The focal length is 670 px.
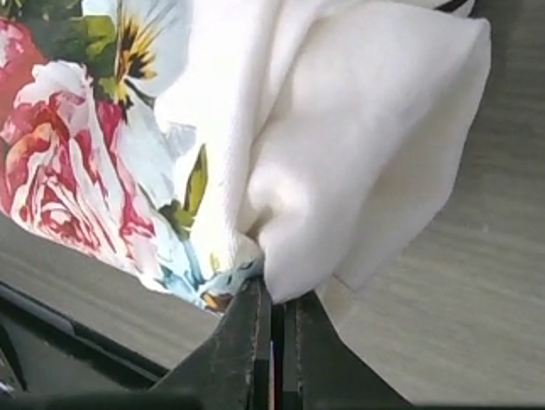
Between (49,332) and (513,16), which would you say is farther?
(49,332)

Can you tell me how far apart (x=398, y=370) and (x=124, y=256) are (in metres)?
0.109

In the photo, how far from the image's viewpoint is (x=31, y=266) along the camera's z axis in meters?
0.382

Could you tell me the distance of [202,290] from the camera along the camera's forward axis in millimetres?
135

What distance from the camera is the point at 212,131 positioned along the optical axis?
12.3 centimetres

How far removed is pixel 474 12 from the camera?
136 mm

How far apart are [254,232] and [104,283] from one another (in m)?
0.222

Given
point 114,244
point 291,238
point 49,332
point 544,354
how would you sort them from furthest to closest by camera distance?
point 49,332 → point 544,354 → point 114,244 → point 291,238

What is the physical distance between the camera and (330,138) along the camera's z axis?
0.402ft

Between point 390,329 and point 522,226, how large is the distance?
6.5 cm

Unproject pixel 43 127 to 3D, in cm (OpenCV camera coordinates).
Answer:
(-5.1, -1.7, 15.1)

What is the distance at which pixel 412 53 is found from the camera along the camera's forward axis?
0.122 metres

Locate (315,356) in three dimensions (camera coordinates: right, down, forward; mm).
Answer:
(6, 22, 95)

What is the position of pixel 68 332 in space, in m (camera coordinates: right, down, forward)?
(-0.131, 0.082, 0.429)

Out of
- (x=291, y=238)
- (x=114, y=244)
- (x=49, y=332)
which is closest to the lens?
(x=291, y=238)

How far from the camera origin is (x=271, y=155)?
0.122 metres

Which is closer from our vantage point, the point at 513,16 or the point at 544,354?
the point at 513,16

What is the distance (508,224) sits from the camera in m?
0.158

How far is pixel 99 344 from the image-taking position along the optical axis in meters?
0.403

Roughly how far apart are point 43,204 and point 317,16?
0.258 feet

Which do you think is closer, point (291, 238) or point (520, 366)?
point (291, 238)

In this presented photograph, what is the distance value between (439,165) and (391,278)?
6.3 cm

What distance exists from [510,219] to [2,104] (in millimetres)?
124
